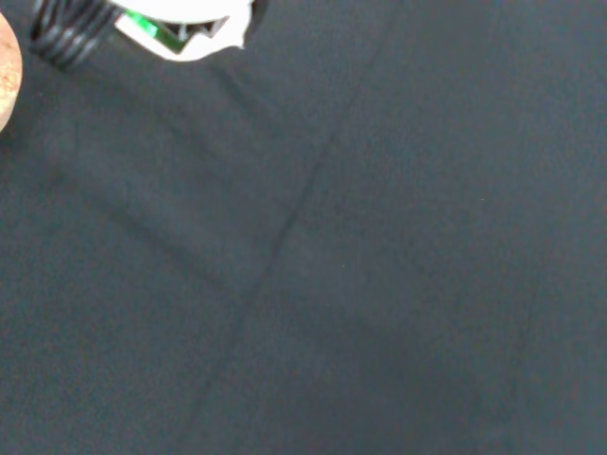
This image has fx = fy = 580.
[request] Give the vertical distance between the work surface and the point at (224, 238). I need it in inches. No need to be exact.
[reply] 0 inches
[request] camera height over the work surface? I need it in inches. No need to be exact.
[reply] 12 inches
